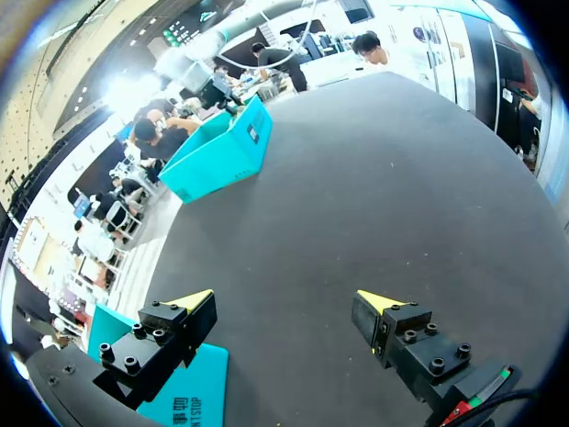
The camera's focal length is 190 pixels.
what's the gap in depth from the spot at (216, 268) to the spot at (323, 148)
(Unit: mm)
100 millimetres.
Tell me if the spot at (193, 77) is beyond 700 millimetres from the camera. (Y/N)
N.
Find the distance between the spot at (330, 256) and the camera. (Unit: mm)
262 millimetres.
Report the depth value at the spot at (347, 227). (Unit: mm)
281 millimetres.
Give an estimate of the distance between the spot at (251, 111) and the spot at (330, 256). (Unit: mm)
505 millimetres.
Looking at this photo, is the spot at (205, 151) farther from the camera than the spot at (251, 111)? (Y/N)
N.
